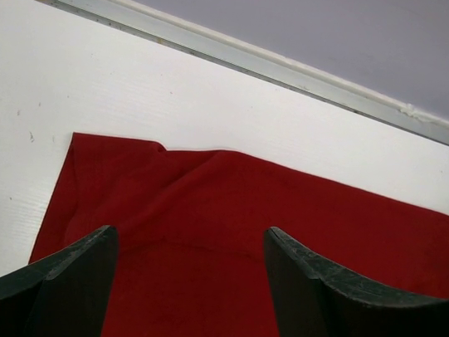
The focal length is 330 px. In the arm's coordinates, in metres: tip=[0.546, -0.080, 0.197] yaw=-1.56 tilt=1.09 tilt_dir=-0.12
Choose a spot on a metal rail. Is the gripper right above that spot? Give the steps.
Metal rail: pixel (267, 62)
Going straight down, the gripper lands at: (156, 246)
Gap right in the image ≈ 0.124 m
Gap up in the image ≈ 0.211 m
Image right, in the arm's axes = (cos(yaw), sin(yaw)) = (cos(-1.56), sin(-1.56)) = (0.011, -1.000)
Image up, in the arm's axes = (-sin(yaw), cos(yaw)) = (1.000, 0.011)
Move = gap right · image right + gap up · image up = 0.124 · (0.011, -1.000) + 0.211 · (1.000, 0.011) = (0.212, -0.122) m
Target = tip + move = (0.546, -0.080) + (0.212, -0.122) = (0.758, -0.202) m
Length of the move = √(0.212² + (-0.122)²) = 0.245 m
Lined up (within 0.02 m)? 0.245 ≥ 0.02, so no
